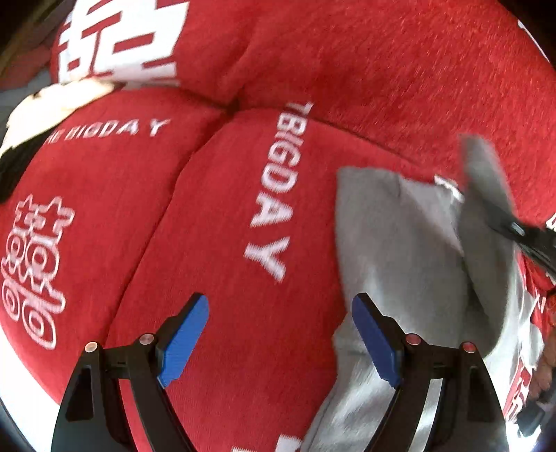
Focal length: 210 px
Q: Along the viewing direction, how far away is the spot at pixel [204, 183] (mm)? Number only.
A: 204
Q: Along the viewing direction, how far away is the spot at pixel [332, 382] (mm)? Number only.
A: 130
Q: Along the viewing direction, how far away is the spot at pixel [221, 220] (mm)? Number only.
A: 182
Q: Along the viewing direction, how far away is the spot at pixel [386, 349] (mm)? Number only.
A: 68
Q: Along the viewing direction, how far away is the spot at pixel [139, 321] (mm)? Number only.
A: 142
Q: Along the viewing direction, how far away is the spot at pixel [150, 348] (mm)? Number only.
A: 63
